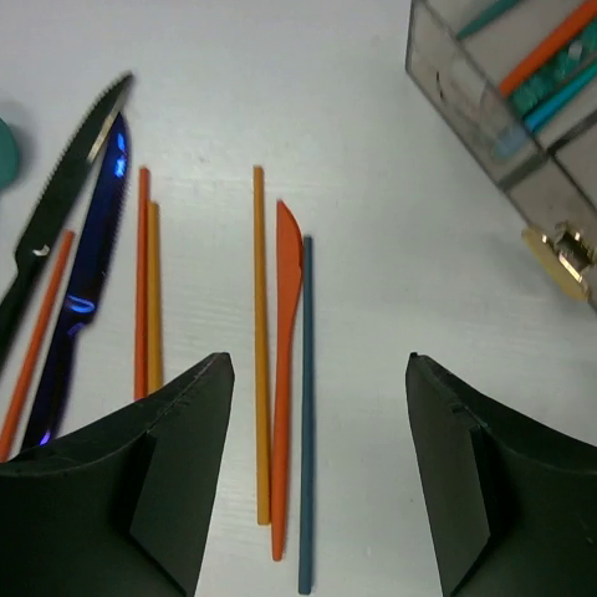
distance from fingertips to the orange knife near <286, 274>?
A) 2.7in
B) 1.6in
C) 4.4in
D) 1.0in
C
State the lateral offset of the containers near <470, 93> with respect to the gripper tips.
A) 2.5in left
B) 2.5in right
B
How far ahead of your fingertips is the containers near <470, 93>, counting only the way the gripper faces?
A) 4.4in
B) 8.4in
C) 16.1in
A
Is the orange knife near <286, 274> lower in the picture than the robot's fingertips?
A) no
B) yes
A
